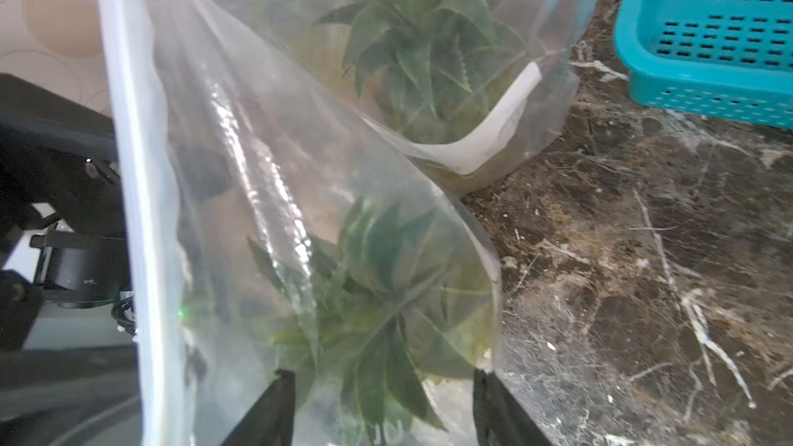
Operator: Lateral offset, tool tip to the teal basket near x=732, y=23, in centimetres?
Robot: 30.9 centimetres to the right to line up with the teal basket near x=732, y=23.
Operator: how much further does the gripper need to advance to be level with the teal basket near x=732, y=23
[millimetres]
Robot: Approximately 267 millimetres.
